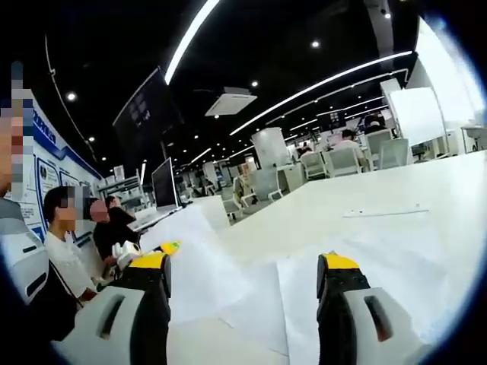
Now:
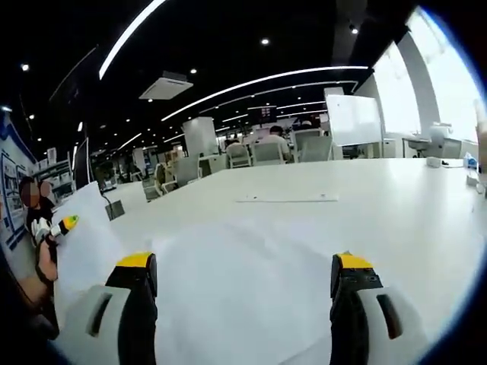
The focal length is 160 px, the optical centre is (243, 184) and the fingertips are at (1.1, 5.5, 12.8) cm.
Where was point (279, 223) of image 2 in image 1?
[391, 237]
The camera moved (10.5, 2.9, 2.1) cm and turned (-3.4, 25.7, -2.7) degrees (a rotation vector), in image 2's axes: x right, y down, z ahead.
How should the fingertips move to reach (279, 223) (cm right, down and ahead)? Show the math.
Match in image 1: (391, 237)
Lens distortion: too large to triangulate
Depth: about 30.8 cm
Right of the camera: about 7.2 cm
Down from the camera: about 7.8 cm
Offset = (right, down, depth) - fingertips = (7.2, 7.8, 30.8) - (1.1, 5.5, 12.8) = (6.1, 2.3, 18.0) cm
Between the fingers? no
